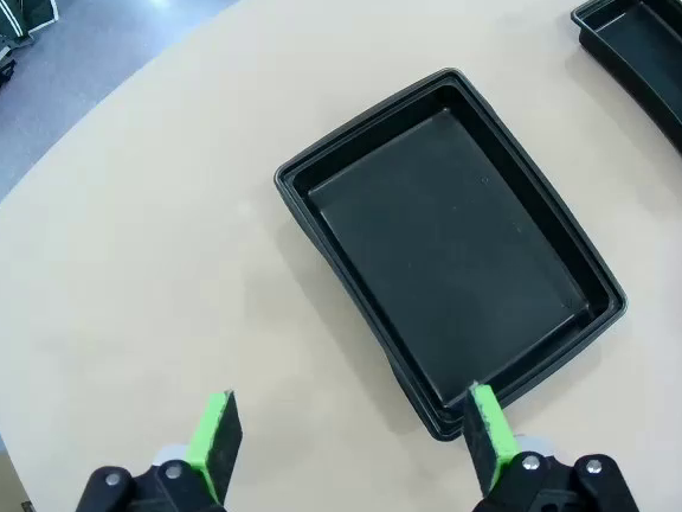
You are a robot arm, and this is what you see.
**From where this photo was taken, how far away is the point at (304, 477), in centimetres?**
24.7 centimetres.

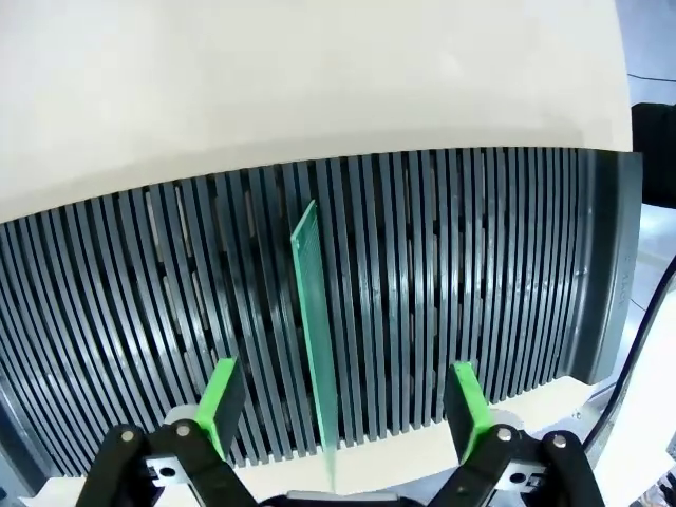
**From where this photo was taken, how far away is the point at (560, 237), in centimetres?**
22.1 centimetres.

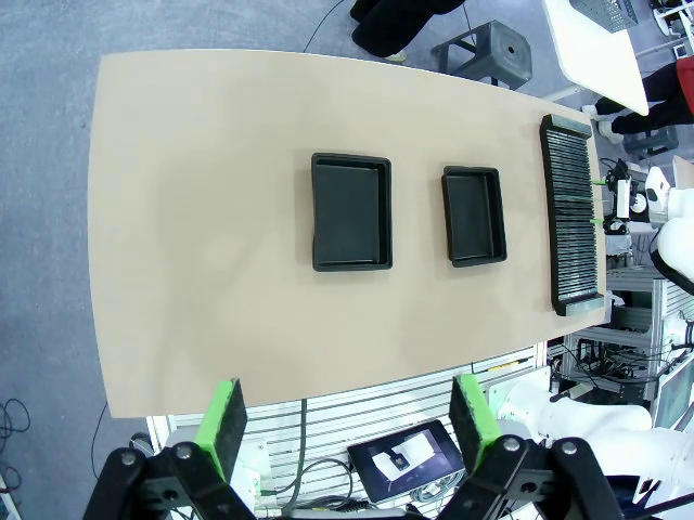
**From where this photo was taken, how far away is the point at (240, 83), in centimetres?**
58.2 centimetres.

